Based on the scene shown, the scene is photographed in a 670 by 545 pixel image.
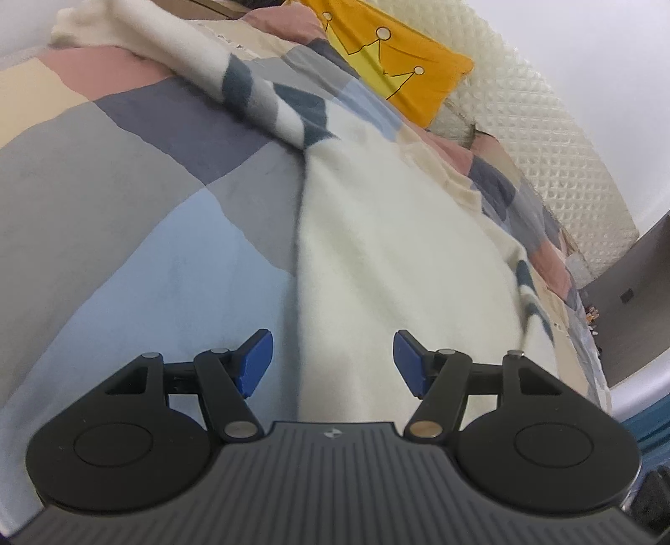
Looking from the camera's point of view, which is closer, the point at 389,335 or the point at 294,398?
the point at 294,398

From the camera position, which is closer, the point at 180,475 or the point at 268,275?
the point at 180,475

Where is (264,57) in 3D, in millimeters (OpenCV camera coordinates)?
(-149, -439, 556)

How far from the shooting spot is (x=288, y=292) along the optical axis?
236 millimetres

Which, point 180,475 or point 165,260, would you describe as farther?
point 165,260

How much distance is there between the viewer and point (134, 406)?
0.060 m

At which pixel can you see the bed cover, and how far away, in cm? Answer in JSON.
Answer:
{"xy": [124, 189], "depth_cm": 19.3}

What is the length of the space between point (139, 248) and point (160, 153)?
108 millimetres

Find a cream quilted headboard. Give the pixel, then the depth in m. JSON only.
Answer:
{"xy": [545, 125], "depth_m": 0.967}

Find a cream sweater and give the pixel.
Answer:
[399,260]

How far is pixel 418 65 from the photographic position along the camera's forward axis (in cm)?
86.3

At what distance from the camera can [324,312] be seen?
0.233 m

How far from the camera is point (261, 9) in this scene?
669 millimetres

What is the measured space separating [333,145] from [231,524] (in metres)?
0.410

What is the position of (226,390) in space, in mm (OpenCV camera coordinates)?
(-29, 33, 75)

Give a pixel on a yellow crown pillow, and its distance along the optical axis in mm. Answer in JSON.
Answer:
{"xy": [399, 63], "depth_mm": 858}

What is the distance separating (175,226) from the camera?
0.678 ft

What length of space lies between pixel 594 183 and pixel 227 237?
59.94 inches

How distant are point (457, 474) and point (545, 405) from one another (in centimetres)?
3.3

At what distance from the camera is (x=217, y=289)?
200 millimetres

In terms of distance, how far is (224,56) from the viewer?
0.330 m
